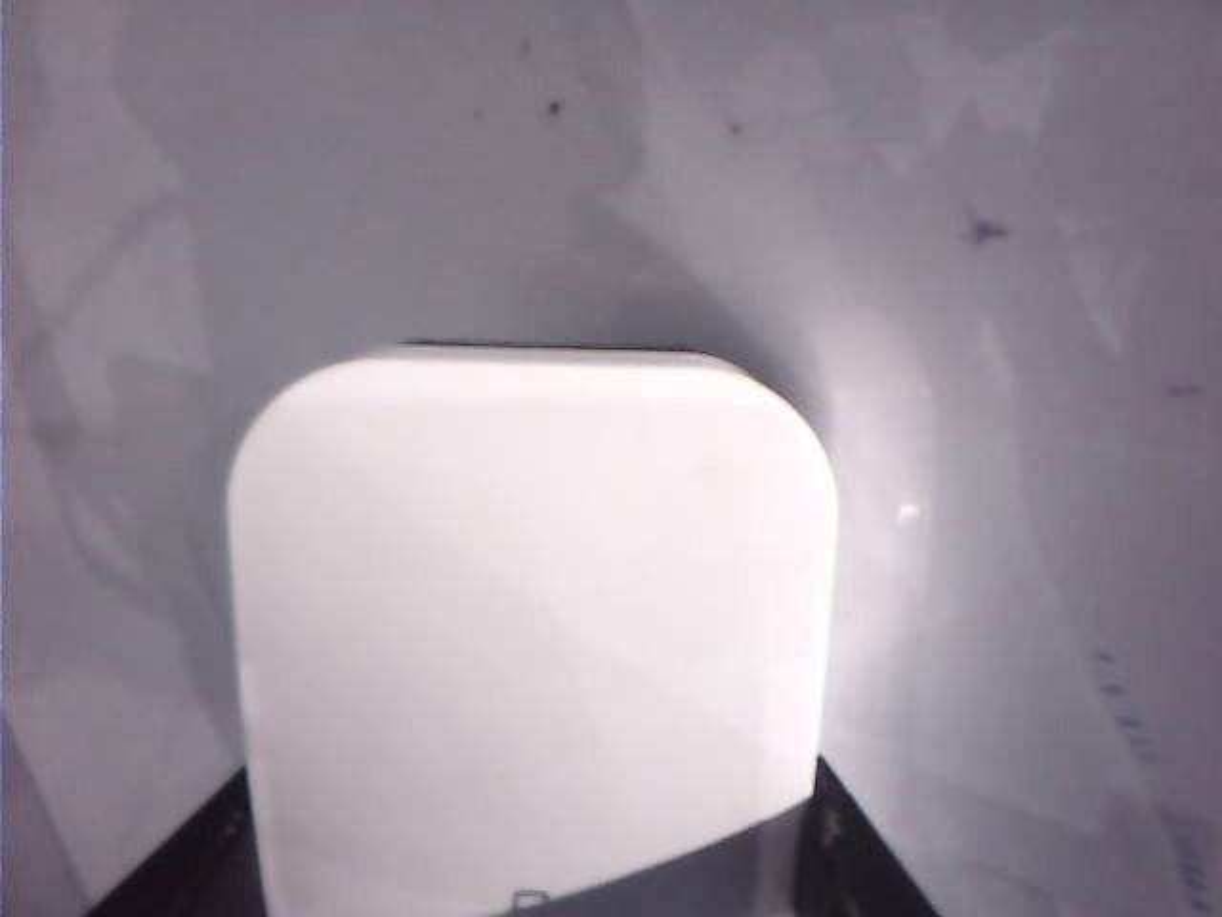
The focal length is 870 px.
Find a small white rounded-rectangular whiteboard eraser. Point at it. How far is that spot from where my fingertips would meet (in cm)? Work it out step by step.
Where the fingertips would meet: pixel (540, 794), depth ≈ 9.6 cm
Small white rounded-rectangular whiteboard eraser: pixel (531, 572), depth ≈ 9.0 cm
Forward = object depth - fingertip depth = 9.0 - 9.6 = -0.6 cm
Right of the fingertips ≈ 0.0 cm
Down from the fingertips ≈ -2.5 cm
Distance = √(forward² + right² + down²) = √((-0.6)² + 0.0² + (-2.5)²) = 2.6 cm
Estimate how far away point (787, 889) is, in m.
0.093
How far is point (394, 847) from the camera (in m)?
0.094
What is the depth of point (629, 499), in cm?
8.9
